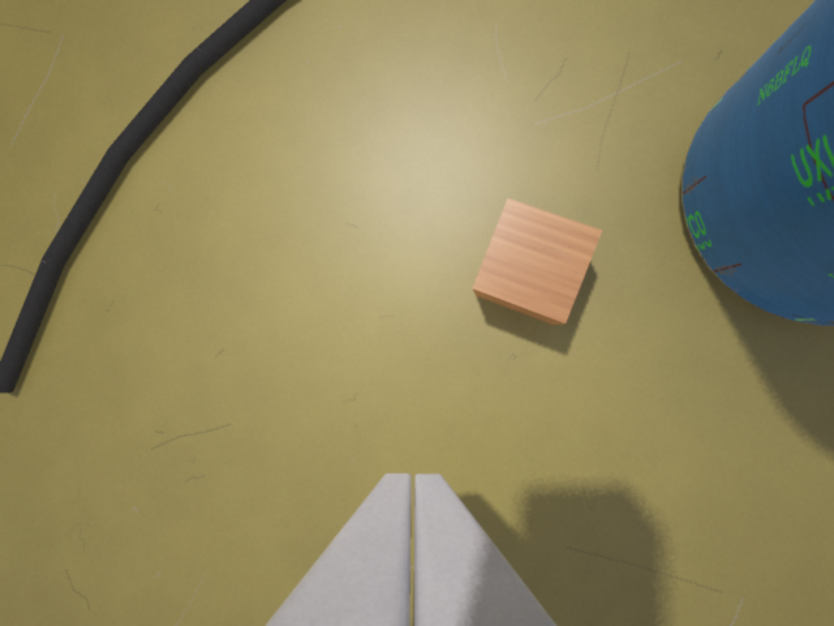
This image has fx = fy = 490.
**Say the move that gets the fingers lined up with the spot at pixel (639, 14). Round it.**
3 inches right, then 4 inches up.

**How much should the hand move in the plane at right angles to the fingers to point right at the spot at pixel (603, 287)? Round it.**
2 inches right, then 1 inch up.

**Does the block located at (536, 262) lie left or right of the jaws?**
Right.

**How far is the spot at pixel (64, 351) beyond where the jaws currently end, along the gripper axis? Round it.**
3 inches.

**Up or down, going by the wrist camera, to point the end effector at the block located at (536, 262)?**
Up.

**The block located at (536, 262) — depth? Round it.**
5 inches.

